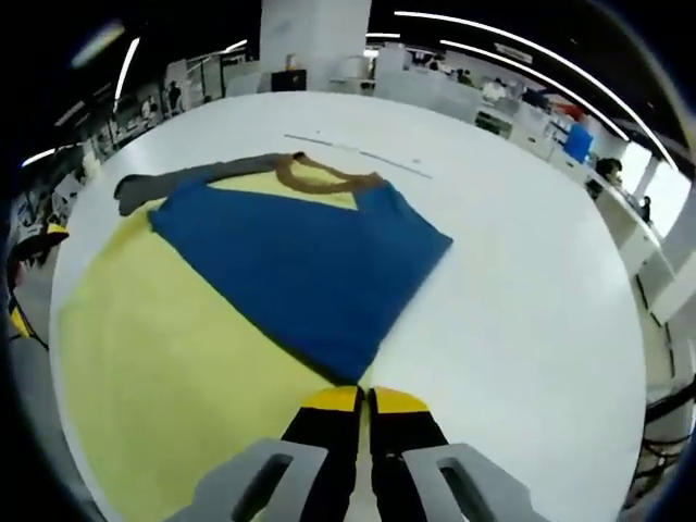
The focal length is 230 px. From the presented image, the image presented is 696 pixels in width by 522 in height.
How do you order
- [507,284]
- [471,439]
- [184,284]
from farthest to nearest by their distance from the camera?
[507,284], [184,284], [471,439]

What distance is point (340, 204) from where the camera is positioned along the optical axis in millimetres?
211

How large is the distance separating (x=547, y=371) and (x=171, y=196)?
44.6 centimetres

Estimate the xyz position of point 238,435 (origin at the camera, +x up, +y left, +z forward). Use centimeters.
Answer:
(-8.5, 6.6, 9.3)

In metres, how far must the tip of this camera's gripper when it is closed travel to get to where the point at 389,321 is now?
0.033

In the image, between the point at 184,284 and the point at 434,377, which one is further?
the point at 184,284

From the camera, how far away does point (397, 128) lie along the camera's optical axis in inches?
16.47

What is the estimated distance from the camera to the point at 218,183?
0.239 m

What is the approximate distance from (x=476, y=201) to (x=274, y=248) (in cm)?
23.7

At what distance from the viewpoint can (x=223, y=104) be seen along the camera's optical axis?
0.797 m

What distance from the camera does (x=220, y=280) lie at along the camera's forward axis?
151 millimetres

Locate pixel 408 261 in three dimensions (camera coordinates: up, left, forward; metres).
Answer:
(0.014, -0.036, 0.168)

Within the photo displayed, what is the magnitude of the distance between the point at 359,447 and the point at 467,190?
0.298 meters

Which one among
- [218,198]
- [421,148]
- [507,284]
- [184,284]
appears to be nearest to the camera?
[184,284]

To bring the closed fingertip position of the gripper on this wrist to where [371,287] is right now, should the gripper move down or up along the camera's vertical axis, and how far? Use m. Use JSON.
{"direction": "up", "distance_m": 0.050}

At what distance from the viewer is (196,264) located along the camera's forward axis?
157 millimetres

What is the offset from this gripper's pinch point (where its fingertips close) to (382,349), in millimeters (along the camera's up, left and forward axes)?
(14, -2, 4)

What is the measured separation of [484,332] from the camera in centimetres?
14.2

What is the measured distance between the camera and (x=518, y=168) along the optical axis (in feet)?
1.255

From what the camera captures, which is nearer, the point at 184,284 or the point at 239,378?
the point at 239,378

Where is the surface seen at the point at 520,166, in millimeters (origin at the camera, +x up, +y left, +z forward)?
(263, -374, 393)

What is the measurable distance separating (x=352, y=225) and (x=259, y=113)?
0.643 meters

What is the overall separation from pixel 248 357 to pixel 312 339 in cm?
4.2

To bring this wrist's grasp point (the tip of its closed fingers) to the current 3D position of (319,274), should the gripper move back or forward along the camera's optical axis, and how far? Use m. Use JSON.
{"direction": "forward", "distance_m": 0.027}

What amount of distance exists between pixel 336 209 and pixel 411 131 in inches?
14.28

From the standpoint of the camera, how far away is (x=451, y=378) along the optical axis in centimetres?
12.2
